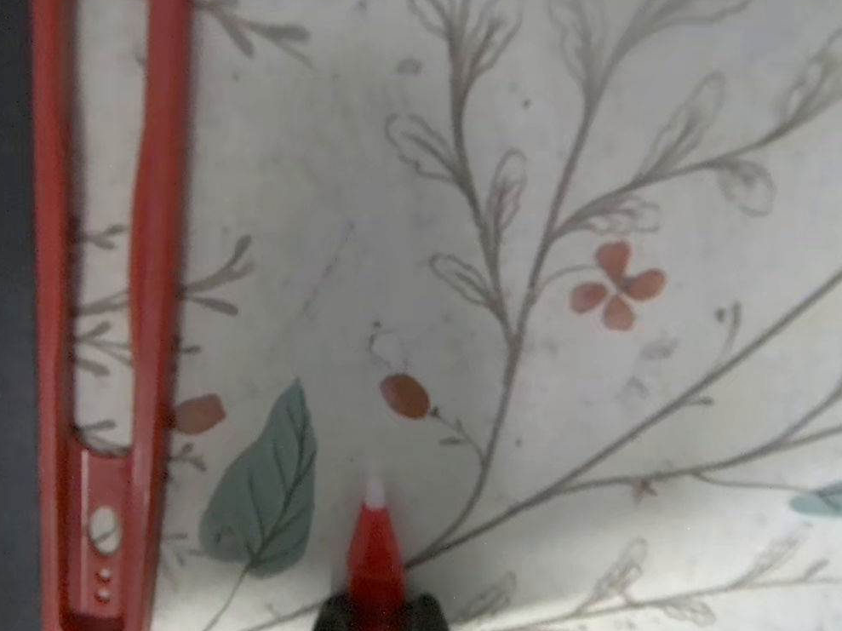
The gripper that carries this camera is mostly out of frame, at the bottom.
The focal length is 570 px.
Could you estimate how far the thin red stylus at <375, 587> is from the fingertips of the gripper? about 1 cm
